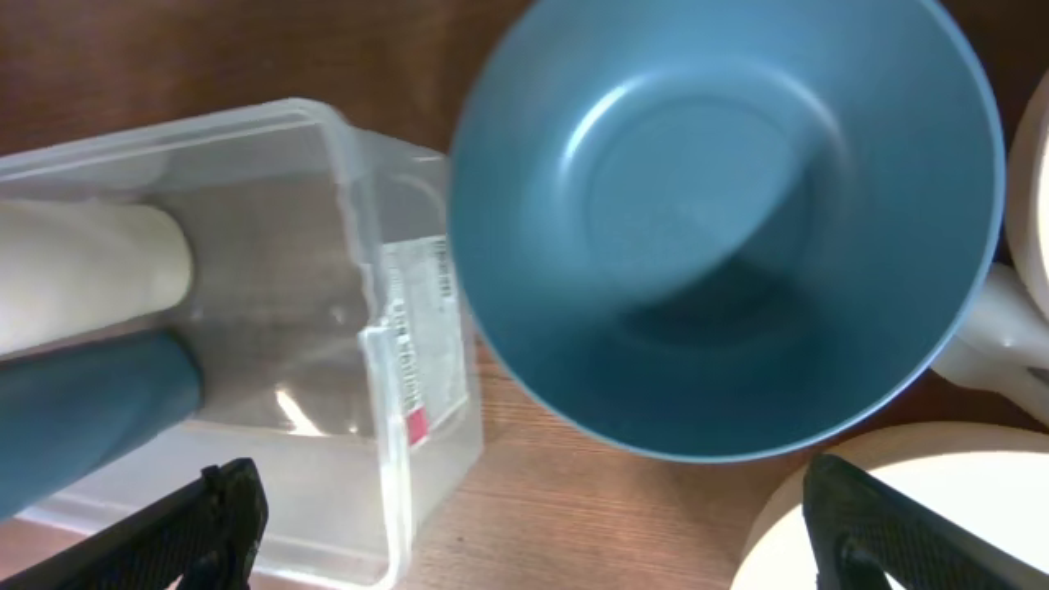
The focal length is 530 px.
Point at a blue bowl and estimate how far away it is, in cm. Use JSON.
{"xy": [730, 156], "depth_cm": 22.1}
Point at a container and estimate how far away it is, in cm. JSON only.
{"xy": [318, 322], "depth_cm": 31.7}
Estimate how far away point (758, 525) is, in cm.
22.3
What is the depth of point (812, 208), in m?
0.211
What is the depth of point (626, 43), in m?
0.203
